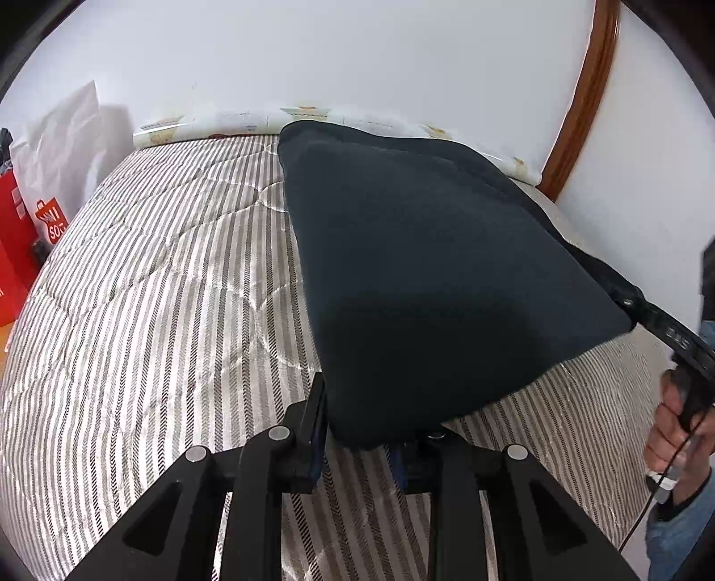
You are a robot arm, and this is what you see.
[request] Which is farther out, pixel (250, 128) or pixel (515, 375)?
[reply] pixel (250, 128)
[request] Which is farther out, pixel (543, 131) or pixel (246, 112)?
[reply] pixel (543, 131)
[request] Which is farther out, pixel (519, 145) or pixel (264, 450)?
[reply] pixel (519, 145)
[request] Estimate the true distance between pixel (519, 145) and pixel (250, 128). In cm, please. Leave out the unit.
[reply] 62.1
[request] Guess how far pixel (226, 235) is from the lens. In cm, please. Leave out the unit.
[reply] 20.2
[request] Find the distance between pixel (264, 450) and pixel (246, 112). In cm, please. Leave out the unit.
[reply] 46.3
